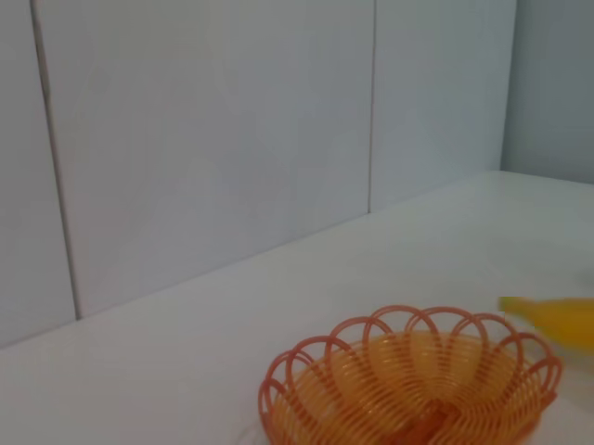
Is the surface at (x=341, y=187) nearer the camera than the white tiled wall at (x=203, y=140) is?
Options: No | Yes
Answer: No
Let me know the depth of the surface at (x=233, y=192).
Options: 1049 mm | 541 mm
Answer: 541 mm
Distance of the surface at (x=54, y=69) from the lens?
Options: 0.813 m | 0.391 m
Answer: 0.391 m
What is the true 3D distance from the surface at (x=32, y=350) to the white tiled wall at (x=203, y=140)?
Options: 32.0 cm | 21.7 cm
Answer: 21.7 cm
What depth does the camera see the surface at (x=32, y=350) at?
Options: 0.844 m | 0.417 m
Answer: 0.417 m
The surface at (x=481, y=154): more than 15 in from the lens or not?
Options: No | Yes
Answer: Yes
